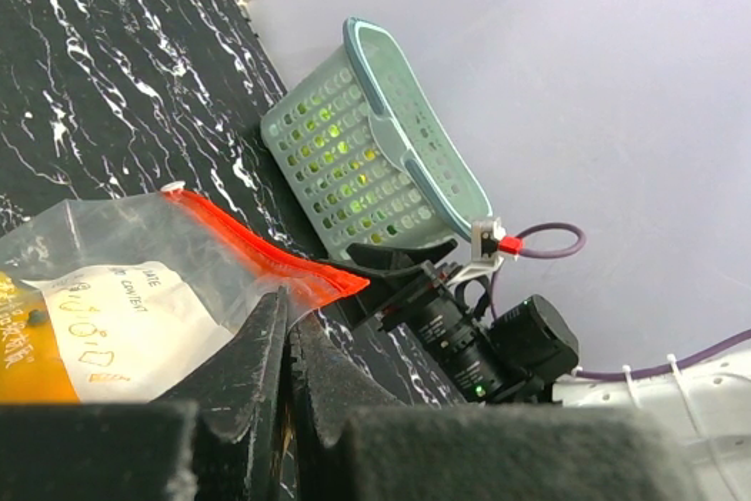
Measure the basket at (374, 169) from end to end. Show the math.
Real size ≈ 23.2 cm
Edges: (315, 68), (421, 246)
Size in pixels = sqrt((421 - 315)^2 + (246 - 68)^2) = 207 px
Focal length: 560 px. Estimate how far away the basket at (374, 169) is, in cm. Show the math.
Distance = focal length * real size / size in pixels = 560 * 23.2 / 207 = 62.8 cm
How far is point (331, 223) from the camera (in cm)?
66.4
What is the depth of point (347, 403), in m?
0.080
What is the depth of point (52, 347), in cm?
19.3
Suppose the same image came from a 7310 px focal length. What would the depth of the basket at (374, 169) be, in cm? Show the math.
Distance = focal length * real size / size in pixels = 7310 * 23.2 / 207 = 819.3 cm
